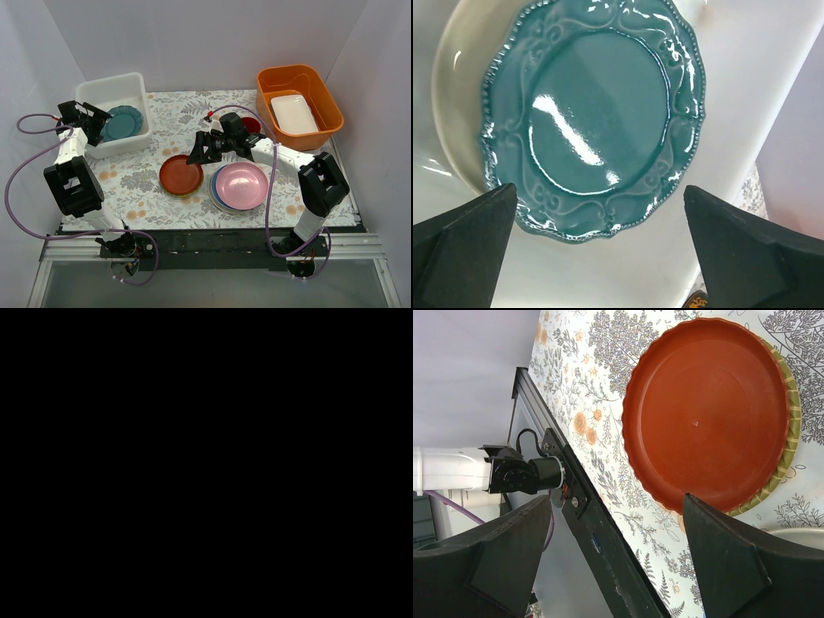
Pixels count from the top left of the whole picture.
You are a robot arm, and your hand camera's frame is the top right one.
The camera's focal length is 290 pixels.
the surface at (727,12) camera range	13.8 inches.
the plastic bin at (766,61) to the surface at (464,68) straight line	11.2 inches.
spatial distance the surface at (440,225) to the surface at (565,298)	4.5 inches.
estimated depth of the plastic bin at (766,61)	12.0 inches.
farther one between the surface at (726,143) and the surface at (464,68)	The surface at (726,143).
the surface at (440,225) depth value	3.4 inches.
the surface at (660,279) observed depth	10.7 inches.
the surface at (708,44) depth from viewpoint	14.0 inches.
